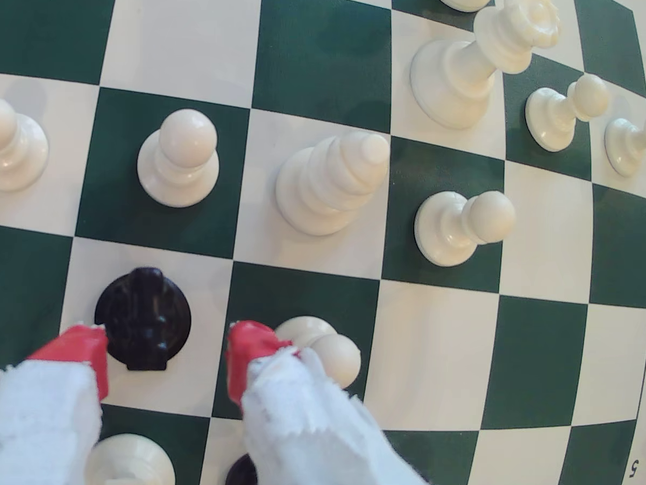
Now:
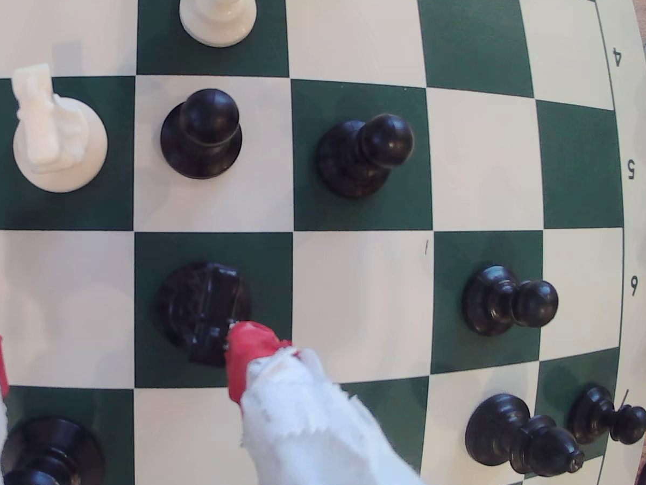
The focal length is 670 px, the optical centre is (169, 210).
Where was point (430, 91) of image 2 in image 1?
[482, 433]
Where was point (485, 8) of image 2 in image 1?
[555, 339]
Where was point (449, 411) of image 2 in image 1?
out of view
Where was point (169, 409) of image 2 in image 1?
out of view
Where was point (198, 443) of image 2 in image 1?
out of view
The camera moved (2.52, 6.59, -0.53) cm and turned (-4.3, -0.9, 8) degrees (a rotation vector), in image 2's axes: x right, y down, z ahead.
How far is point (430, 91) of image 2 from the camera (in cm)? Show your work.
In image 1: (482, 433)
Lens distortion: too large to triangulate
Depth by eye ≈ 15.5 cm
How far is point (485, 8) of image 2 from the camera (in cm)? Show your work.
In image 1: (555, 339)
Lens distortion: too large to triangulate
Depth by eye ≈ 15.8 cm
